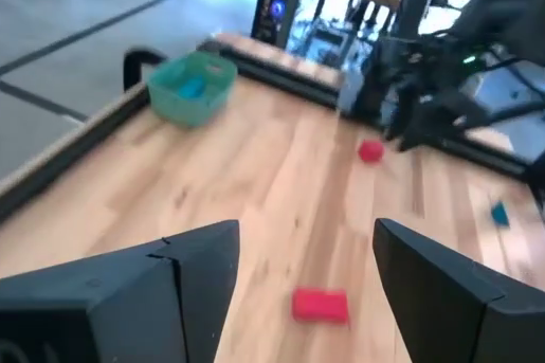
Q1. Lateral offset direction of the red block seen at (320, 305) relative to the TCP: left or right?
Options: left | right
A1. right

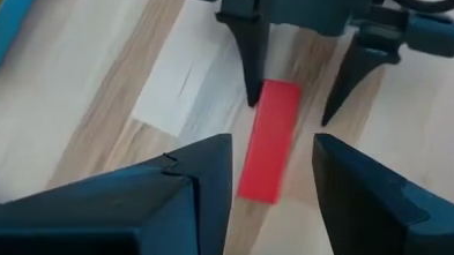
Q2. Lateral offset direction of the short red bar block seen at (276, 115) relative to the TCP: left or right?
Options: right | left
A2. right

